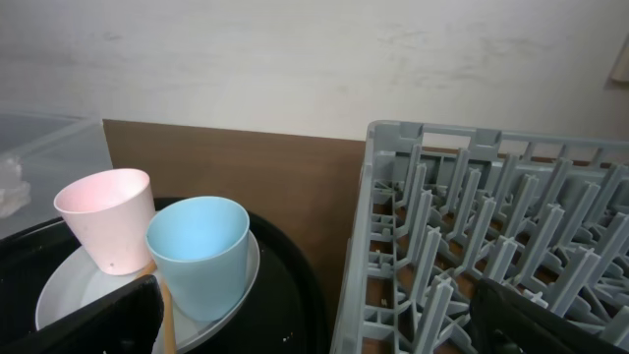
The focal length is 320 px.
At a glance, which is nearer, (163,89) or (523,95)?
(523,95)

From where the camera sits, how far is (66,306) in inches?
10.80

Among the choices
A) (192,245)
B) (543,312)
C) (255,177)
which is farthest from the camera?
(255,177)

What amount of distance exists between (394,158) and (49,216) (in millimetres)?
440

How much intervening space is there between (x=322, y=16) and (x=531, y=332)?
55.6 centimetres

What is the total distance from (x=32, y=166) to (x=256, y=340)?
30.8 cm

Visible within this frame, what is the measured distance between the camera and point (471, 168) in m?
0.424

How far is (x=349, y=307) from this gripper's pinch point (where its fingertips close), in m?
0.086

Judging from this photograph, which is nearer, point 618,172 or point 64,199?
point 64,199

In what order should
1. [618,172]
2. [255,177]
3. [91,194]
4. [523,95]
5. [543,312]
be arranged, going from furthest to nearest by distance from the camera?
[523,95]
[255,177]
[618,172]
[91,194]
[543,312]

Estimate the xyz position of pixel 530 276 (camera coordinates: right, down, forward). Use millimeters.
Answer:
(209, 96, 301)

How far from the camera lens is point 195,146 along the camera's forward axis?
0.598 m

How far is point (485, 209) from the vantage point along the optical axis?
0.285 meters

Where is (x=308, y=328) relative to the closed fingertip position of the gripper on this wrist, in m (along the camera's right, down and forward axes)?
(-0.003, 0.090, 0.165)

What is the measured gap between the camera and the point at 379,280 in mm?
308

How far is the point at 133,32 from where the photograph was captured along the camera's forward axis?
607mm

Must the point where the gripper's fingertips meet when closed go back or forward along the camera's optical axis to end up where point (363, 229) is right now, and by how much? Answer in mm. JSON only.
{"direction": "forward", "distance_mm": 132}

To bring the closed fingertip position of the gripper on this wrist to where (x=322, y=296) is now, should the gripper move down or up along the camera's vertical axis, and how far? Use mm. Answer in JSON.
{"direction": "down", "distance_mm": 68}

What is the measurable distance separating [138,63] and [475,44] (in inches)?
24.61

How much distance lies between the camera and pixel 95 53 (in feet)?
2.104

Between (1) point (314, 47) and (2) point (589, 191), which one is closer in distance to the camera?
(2) point (589, 191)

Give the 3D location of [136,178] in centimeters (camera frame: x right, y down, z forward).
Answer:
(-17.3, 0.2, 31.2)

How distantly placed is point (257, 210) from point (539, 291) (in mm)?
316

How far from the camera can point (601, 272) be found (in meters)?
0.288

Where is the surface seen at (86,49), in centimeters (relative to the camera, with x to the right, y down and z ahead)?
(-45.5, -25.6, 64.0)

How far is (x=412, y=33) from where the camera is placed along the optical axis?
52.2cm

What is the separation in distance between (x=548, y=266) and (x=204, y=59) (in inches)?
24.20
